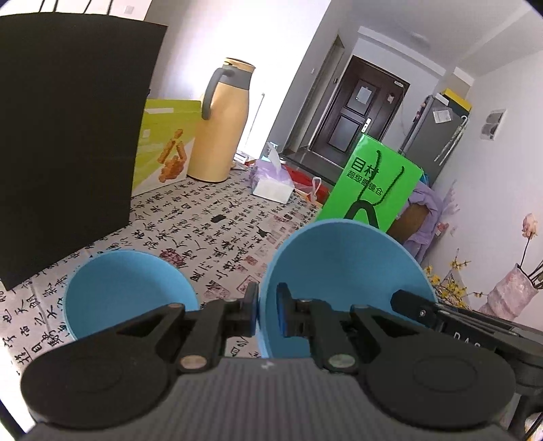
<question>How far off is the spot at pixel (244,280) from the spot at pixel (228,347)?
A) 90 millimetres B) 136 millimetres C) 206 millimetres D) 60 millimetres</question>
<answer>B)</answer>
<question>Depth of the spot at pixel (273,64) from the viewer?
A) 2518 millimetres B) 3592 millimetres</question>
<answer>A)</answer>
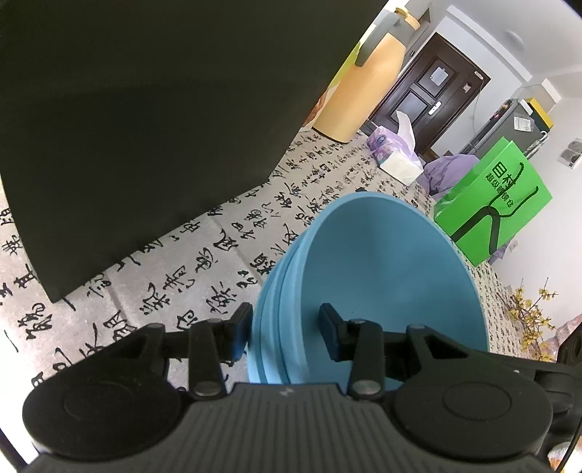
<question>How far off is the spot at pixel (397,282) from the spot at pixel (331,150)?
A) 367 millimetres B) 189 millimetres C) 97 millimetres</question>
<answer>A)</answer>
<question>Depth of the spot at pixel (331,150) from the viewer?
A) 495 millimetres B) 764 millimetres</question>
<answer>A)</answer>
